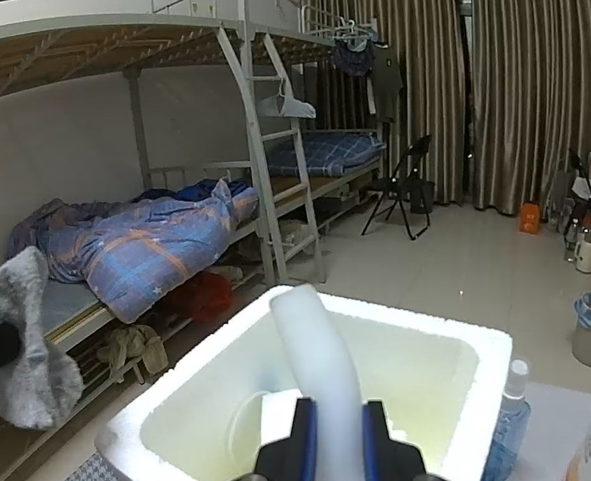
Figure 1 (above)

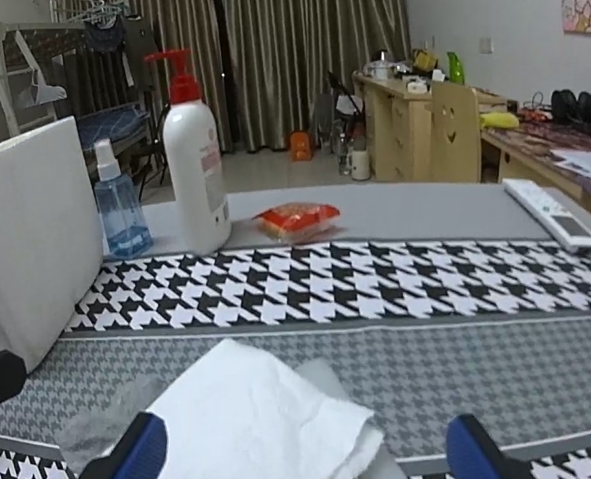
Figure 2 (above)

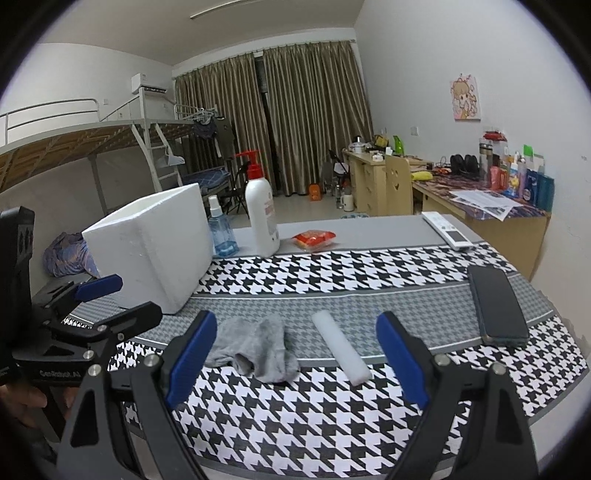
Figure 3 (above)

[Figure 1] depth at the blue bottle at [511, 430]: 0.23 m
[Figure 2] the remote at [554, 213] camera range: 0.37 m
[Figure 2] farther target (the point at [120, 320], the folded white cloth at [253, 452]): the point at [120, 320]
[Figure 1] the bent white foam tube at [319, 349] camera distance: 0.14 m
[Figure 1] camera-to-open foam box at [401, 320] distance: 0.23 m
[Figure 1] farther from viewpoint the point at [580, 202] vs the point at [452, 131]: the point at [452, 131]
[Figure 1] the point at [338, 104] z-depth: 3.73 m
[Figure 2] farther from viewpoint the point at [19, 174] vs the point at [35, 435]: the point at [19, 174]
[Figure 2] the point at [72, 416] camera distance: 0.20 m
